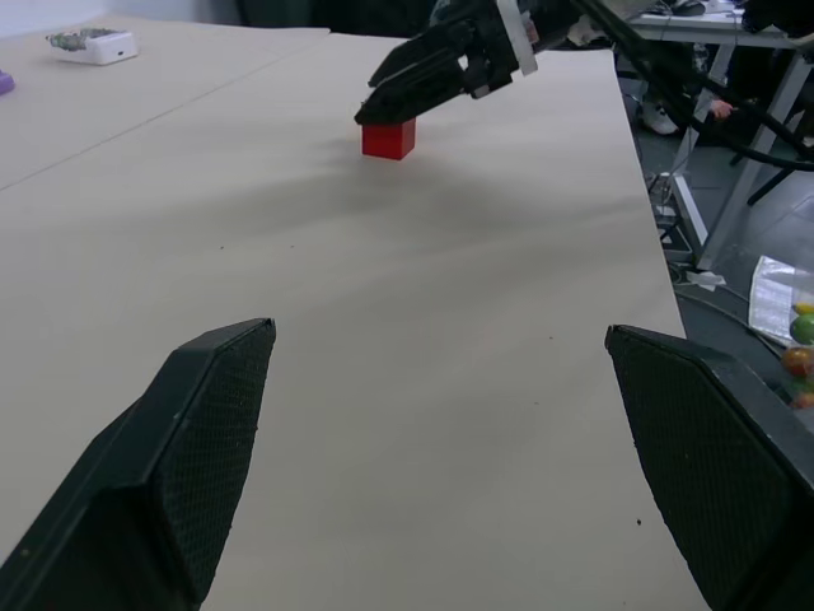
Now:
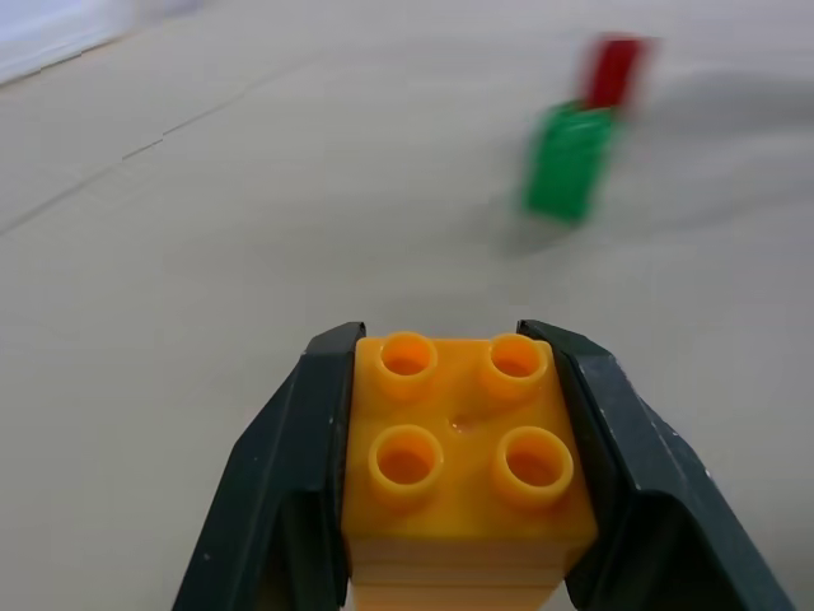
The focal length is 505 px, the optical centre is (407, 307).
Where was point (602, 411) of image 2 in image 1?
on the gripper
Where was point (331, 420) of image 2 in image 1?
on the gripper
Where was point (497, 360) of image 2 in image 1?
moved
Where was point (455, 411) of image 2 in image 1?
moved
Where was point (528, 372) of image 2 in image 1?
moved
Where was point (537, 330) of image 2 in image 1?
on the gripper
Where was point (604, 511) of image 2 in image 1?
on the gripper
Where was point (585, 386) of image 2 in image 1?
on the gripper
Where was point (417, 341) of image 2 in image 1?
moved
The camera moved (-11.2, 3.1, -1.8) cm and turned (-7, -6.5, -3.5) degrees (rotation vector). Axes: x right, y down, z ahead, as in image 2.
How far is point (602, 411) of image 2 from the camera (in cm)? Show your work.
Match in image 1: it moves with the camera, so can't triangulate
Estimated depth ≈ 6.7 cm
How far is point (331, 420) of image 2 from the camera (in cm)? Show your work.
Match in image 1: it moves with the camera, so can't triangulate
Estimated depth ≈ 6.5 cm
